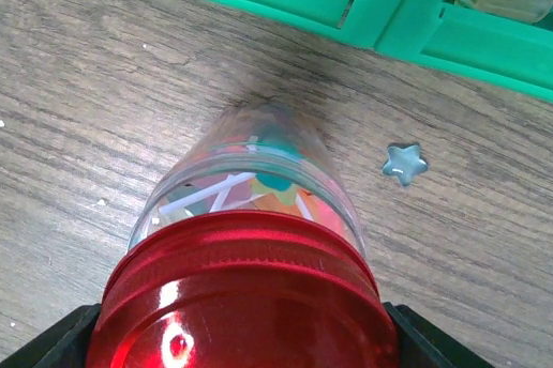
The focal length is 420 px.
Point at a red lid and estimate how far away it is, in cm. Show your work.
Location: (243, 323)
Edges: (98, 323), (391, 323)
Size in the image = 391 - 98 = 293 px
Real size: about 5.5 cm
Depth = focal length * real size / size in the image = 420 * 5.5 / 293 = 7.9 cm
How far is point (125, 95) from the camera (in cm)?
21.4
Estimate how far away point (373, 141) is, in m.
0.208
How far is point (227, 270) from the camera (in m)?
0.073
